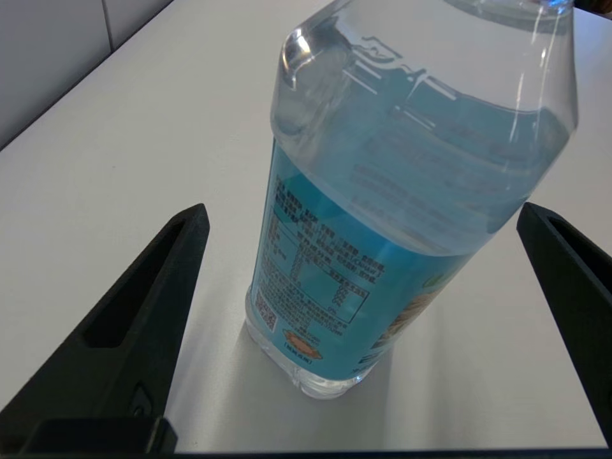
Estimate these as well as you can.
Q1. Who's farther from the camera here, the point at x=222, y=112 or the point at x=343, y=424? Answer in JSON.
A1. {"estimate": "point at x=222, y=112"}

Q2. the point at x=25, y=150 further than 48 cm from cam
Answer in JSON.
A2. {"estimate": false}

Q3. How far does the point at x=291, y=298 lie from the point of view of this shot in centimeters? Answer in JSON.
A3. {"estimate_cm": 12.0}

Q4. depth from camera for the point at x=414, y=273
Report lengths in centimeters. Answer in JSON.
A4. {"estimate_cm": 8.8}

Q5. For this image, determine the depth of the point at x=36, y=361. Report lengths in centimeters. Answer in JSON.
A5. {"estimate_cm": 16.3}

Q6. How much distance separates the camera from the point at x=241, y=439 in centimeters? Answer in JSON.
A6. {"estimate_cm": 15.5}

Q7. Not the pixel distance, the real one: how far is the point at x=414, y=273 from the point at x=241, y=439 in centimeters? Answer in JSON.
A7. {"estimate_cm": 10.8}

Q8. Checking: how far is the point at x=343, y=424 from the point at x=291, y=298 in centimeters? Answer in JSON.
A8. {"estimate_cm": 7.6}

